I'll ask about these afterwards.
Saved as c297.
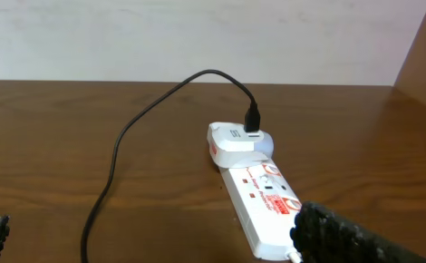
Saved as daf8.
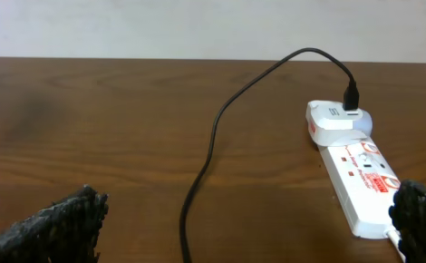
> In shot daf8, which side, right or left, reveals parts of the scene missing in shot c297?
left
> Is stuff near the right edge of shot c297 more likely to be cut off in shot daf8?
yes
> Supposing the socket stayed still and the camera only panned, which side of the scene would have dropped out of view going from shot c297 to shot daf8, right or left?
right
